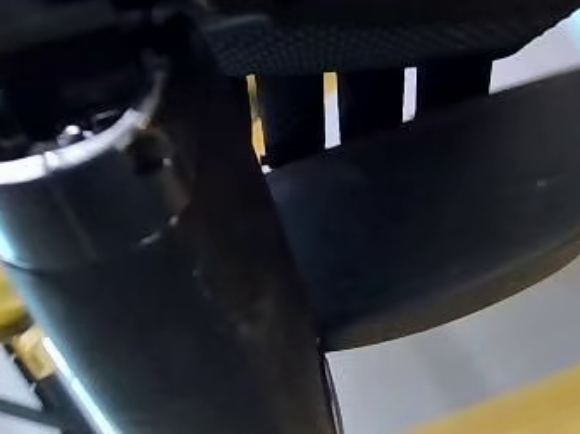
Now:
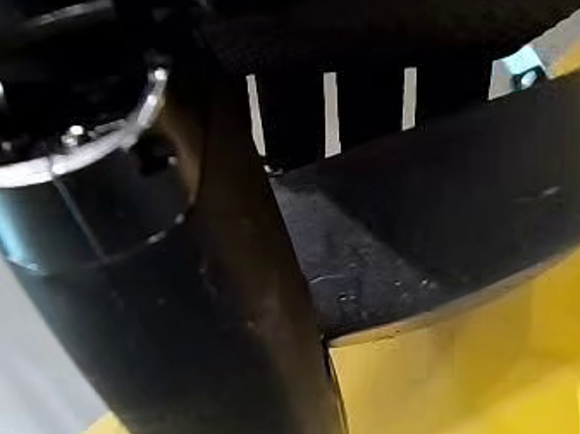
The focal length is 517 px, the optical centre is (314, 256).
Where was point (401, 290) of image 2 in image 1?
moved
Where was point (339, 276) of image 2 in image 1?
moved
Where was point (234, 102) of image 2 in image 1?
on the gripper
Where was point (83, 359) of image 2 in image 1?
on the gripper
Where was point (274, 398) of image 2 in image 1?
on the gripper
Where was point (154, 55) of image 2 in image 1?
on the gripper
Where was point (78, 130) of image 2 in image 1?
on the gripper
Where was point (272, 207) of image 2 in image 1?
on the gripper
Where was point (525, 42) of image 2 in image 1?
on the gripper
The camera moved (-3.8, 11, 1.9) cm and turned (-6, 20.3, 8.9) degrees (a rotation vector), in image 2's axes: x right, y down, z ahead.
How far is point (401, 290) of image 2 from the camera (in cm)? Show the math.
Same point in image 1: it moved, so can't triangulate
Depth ≈ 7.8 cm
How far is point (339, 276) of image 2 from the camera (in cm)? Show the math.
Same point in image 1: it moved, so can't triangulate
Depth ≈ 7.7 cm
